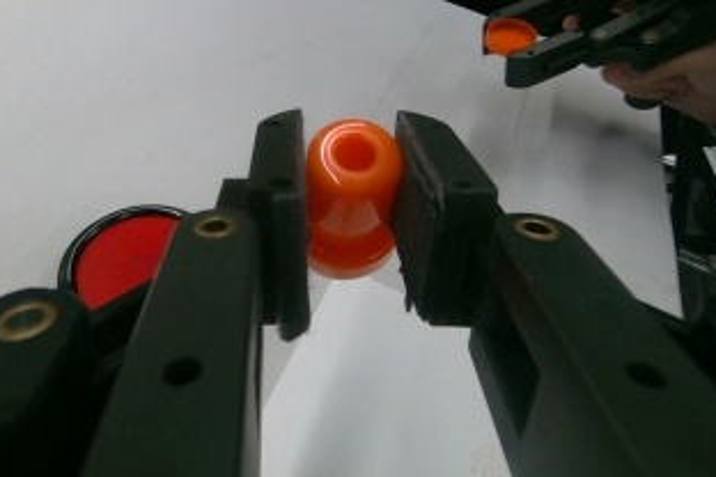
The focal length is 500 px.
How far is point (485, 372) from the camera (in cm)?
7.6
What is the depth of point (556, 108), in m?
0.375
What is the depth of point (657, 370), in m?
0.049
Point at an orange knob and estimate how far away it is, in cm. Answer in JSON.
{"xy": [352, 150], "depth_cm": 9.8}
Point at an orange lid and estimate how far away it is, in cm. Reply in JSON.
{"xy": [508, 37], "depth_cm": 27.5}
